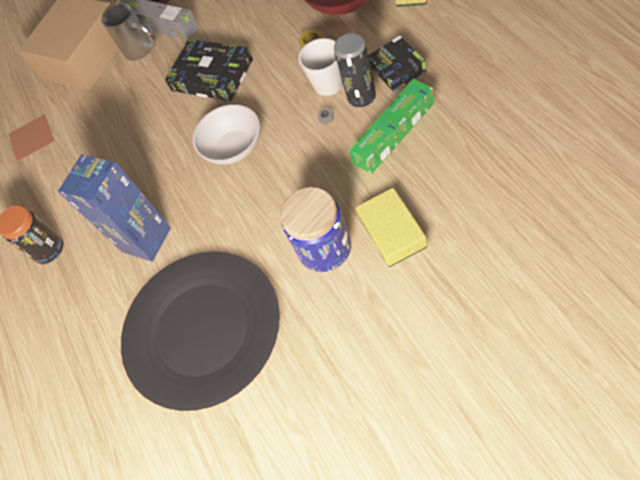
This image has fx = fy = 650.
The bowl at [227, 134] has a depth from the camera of 1.200 m.
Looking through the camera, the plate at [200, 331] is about 1.021 m away.
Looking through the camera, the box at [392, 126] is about 1.080 m away.
